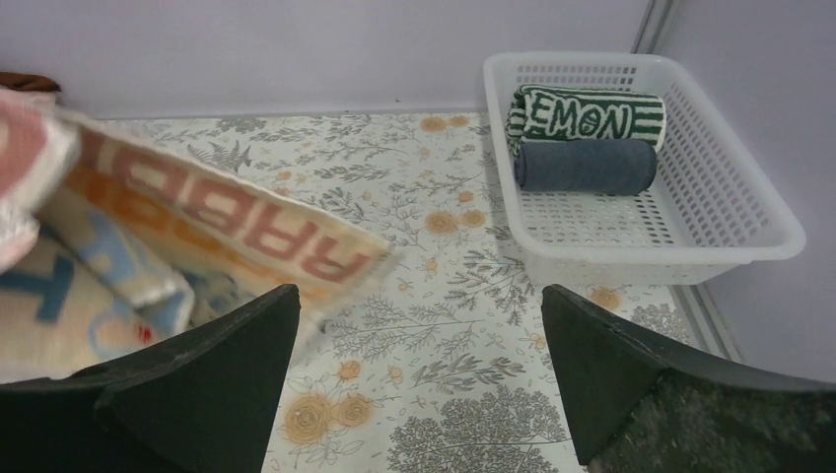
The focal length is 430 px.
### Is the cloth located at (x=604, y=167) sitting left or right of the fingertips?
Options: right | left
right

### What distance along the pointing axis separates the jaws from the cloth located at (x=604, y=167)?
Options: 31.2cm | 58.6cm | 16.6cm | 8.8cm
31.2cm

